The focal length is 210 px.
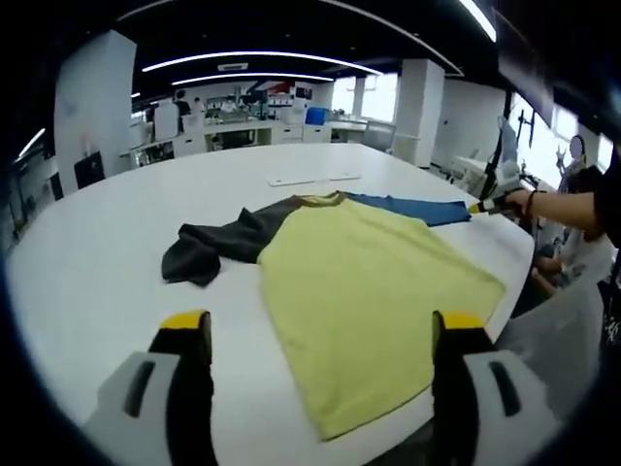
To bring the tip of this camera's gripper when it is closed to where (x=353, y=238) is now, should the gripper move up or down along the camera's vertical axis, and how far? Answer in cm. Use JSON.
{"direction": "up", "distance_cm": 3.3}

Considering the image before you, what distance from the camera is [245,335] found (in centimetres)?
19.1

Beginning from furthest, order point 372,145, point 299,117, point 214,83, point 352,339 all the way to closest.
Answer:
point 214,83, point 372,145, point 299,117, point 352,339

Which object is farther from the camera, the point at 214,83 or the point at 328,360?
the point at 214,83

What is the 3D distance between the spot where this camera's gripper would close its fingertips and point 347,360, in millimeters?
105

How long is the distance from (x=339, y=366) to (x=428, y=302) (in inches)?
6.05

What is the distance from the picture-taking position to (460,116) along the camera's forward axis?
11.585ft

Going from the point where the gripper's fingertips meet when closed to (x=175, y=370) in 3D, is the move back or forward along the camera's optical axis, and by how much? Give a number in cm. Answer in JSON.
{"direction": "back", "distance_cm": 7.7}

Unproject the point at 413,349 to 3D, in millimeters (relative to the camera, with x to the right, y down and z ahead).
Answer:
(107, 137, 183)

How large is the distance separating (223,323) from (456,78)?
19.919 ft

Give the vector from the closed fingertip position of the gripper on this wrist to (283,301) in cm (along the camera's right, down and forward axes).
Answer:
(-4.1, 3.9, 11.3)

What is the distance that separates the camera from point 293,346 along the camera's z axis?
188 millimetres

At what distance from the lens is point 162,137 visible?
1.63 m

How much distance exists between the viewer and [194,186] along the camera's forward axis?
1.735 ft

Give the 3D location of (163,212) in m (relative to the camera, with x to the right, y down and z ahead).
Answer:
(-0.383, -0.040, 0.396)

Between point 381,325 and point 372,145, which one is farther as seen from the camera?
point 372,145

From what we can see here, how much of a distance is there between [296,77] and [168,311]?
297.77 inches

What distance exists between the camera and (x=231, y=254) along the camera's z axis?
0.29 meters

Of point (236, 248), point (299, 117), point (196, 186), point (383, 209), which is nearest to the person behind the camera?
point (236, 248)

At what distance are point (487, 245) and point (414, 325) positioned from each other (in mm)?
341

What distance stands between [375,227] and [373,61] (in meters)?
6.07

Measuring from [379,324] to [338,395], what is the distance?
9.9 cm

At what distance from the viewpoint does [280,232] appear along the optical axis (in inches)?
13.91

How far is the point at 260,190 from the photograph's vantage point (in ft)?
1.70

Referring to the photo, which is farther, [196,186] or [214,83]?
[214,83]

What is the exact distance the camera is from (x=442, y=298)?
246 millimetres

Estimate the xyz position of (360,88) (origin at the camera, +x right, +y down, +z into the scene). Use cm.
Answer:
(136.2, -459.7, 550.2)
